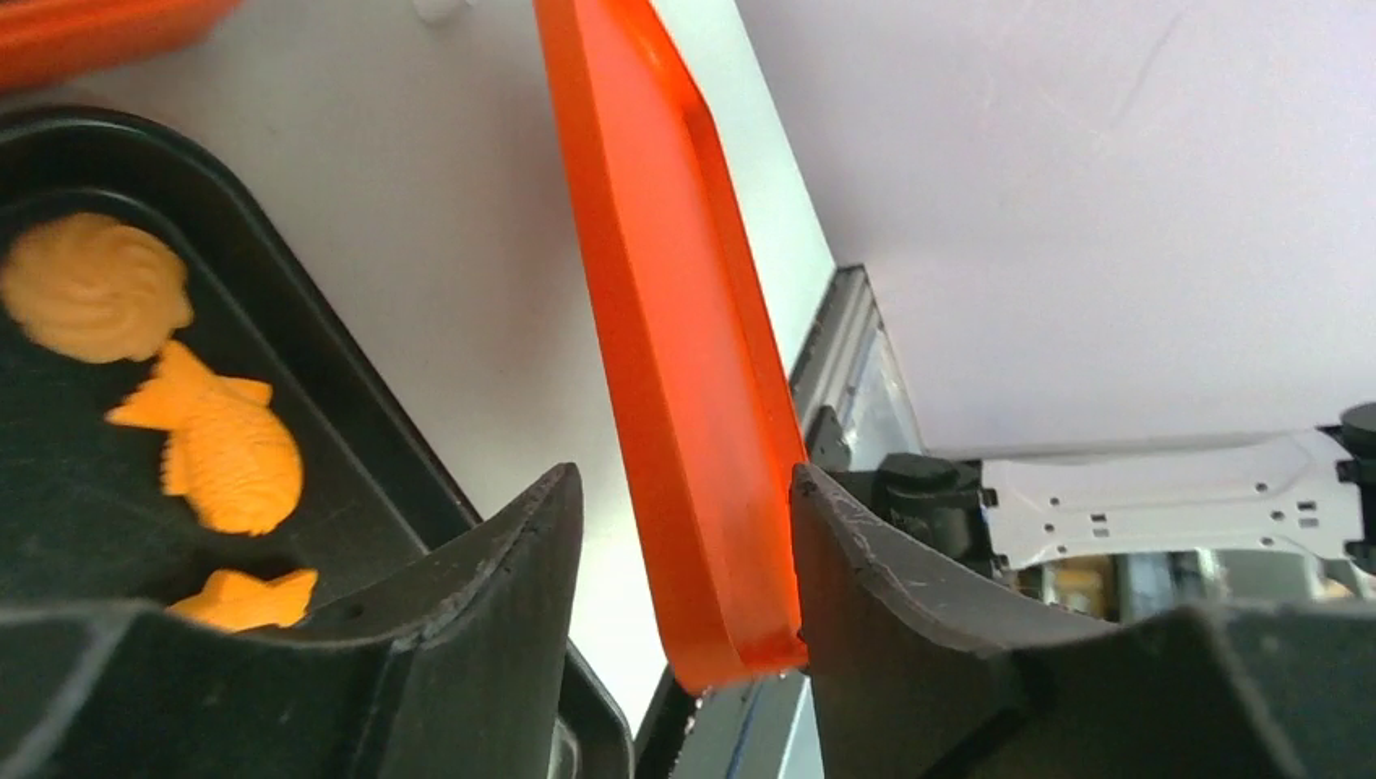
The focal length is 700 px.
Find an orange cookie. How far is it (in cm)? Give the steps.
Location: (93, 276)
Edge pixels: (70, 355), (125, 224)
Apparent size = sqrt((125 - 70)^2 + (355 - 224)^2) = 142 px
Actual size ≈ 3.9 cm
Distance from the camera = focal length * actual size / apparent size = 700 * 3.9 / 142 = 19.2 cm
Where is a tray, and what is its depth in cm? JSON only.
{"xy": [103, 539], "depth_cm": 19.3}
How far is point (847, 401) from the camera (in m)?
0.668
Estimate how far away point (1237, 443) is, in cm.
72.0
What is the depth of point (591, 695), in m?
0.324
